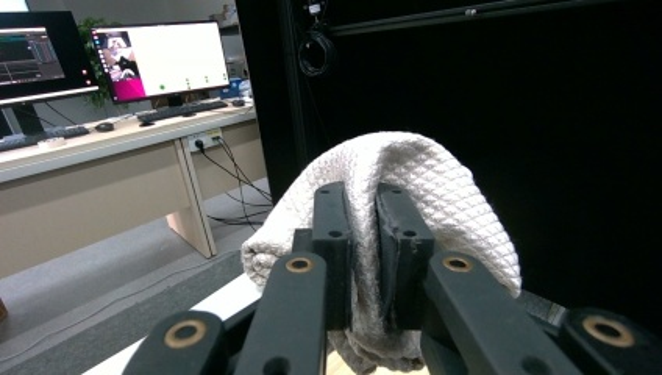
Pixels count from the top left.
Could you check which is nearer to the camera, the cloth or the monitor @ (161, 58)?
Answer: I'd say the cloth.
Would a 0.1m slot accommodate the monitor @ (161, 58) widthwise? (Y/N)
Answer: N
need distance the monitor @ (161, 58) to the cloth @ (398, 158)
Answer: About 1.957m.
